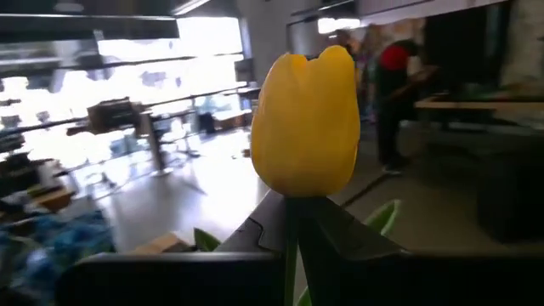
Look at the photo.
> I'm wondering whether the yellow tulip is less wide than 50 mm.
yes
